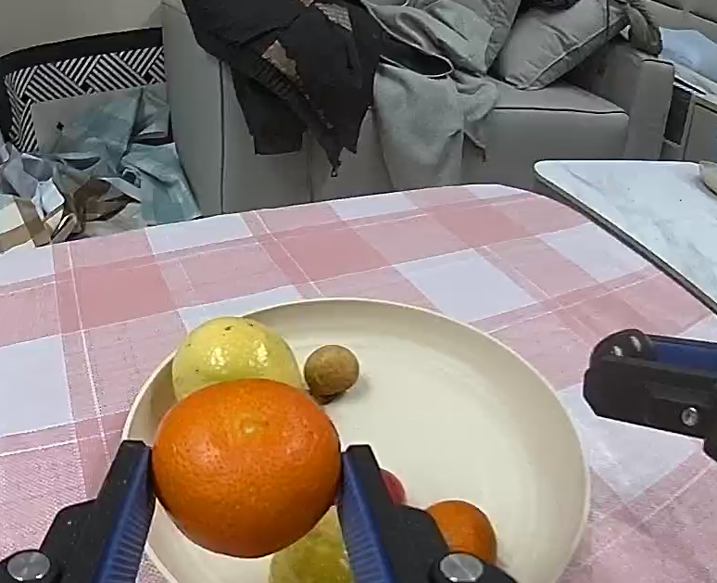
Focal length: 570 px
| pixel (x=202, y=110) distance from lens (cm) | 117.0 |
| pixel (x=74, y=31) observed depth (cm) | 146.4 |
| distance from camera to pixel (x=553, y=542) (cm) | 20.2 |
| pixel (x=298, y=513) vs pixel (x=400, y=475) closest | pixel (x=298, y=513) |
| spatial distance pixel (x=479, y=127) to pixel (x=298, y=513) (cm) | 128.8 |
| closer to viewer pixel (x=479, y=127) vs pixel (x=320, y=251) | pixel (x=320, y=251) |
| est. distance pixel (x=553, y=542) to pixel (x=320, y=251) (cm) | 26.3 |
